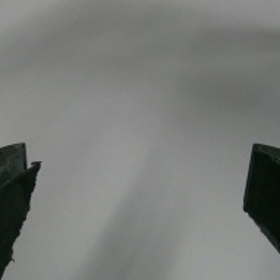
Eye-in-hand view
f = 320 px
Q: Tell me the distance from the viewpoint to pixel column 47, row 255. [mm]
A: The distance from the camera to pixel column 47, row 255 is 174 mm.
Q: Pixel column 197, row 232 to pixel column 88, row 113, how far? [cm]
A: Pixel column 197, row 232 and pixel column 88, row 113 sit about 11 cm from each other.
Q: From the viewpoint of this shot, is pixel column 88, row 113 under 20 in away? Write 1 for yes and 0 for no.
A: 1
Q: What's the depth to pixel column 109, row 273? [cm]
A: The estimated depth of pixel column 109, row 273 from the camera is 18 cm.
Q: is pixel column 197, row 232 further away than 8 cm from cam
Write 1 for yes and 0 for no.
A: 1
